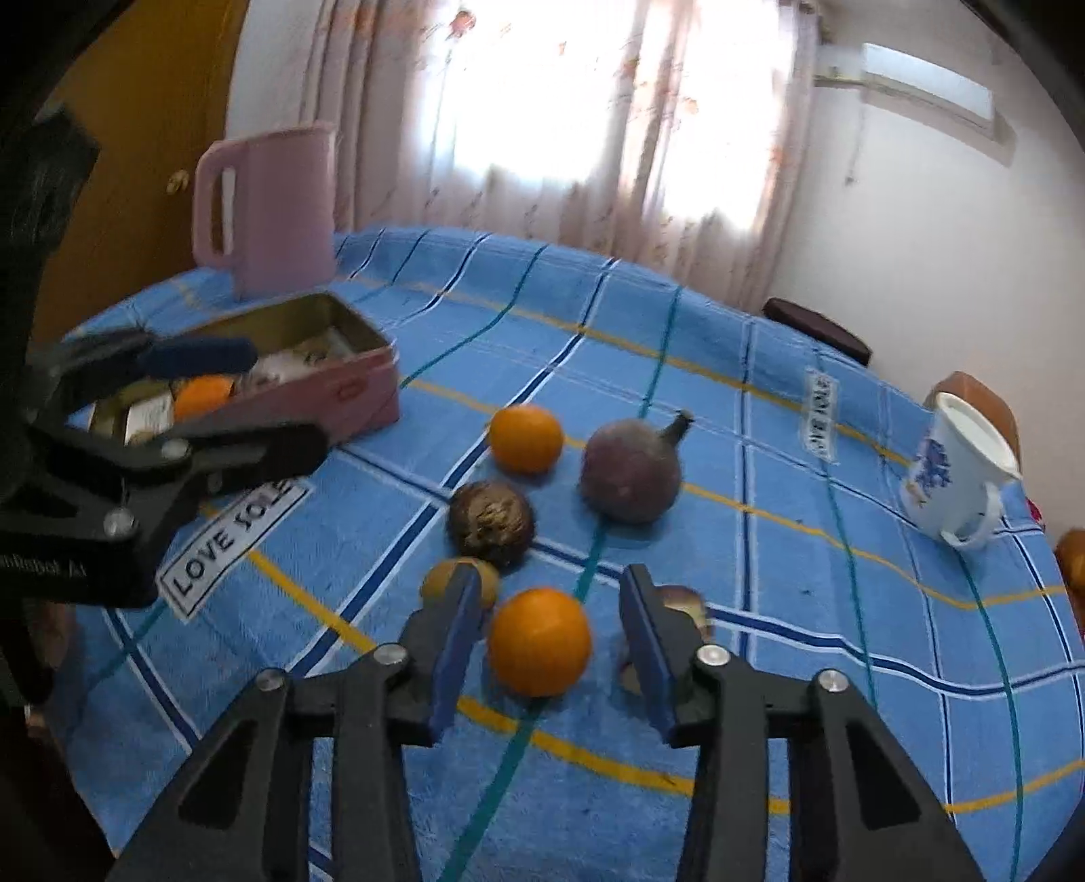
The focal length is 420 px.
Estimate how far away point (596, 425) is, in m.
0.261
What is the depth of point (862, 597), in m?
0.174
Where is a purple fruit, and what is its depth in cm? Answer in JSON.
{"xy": [630, 469], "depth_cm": 17.9}
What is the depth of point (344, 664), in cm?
12.3
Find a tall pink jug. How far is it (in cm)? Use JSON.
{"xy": [284, 173], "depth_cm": 30.5}
